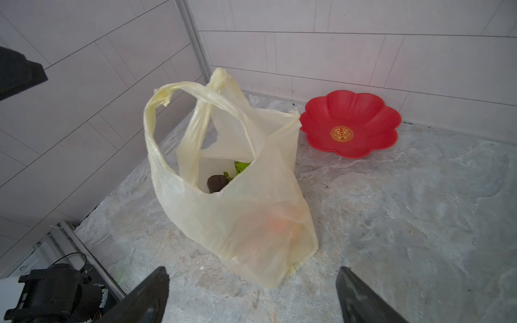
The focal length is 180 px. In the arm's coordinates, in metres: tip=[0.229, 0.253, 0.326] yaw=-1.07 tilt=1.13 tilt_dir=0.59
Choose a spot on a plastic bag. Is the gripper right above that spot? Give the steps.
Plastic bag: pixel (250, 222)
Where the gripper would land: (284, 309)
Offset right in the image: about -0.029 m
Offset up in the image: about 0.088 m
Image right, in the arm's axes = (cos(yaw), sin(yaw)) = (cos(-1.07), sin(-1.07)) = (0.480, -0.877)
Image up, in the arm's axes = (-sin(yaw), cos(yaw)) = (0.877, 0.480)
Move = offset right * image right + offset up * image up = -0.029 * (0.480, -0.877) + 0.088 * (0.877, 0.480) = (0.063, 0.068) m
Target = tip + move = (0.229, 0.253) + (0.063, 0.068) = (0.292, 0.321) m
Distance to move = sqrt(0.063^2 + 0.068^2) = 0.093 m
Lined up (within 0.02 m)? 0.093 >= 0.02, so no
